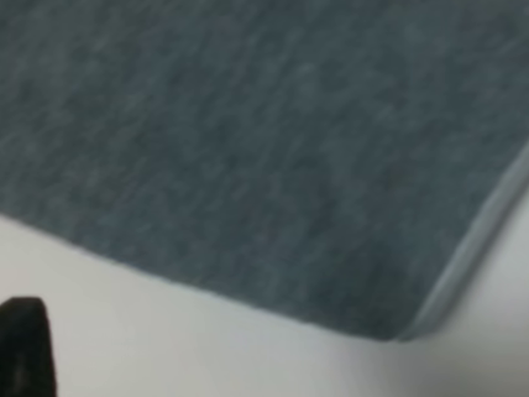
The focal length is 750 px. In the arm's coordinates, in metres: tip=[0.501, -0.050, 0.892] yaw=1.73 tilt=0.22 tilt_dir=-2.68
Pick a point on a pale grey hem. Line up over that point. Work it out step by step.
Pale grey hem: at (452, 281)
Going straight down, the gripper lands at: (333, 165)
Offset right in the picture ≈ 0.043 m
Offset up in the picture ≈ -0.040 m
Picture right, in the arm's axes = (cos(yaw), sin(yaw)) = (cos(1.73), sin(1.73)) = (-0.159, 0.987)
Picture up, in the arm's axes = (-sin(yaw), cos(yaw)) = (-0.987, -0.159)
Move = offset right * picture right + offset up * picture up = 0.043 * (-0.159, 0.987) + (-0.040) * (-0.987, -0.159) = (0.033, 0.049) m
Goal = tip + move = (0.501, -0.050) + (0.033, 0.049) = (0.534, -0.001) m
Distance to move = sqrt(0.033^2 + 0.049^2) = 0.059 m
Already lined up (within 0.02 m)? 0.059 >= 0.02, so no
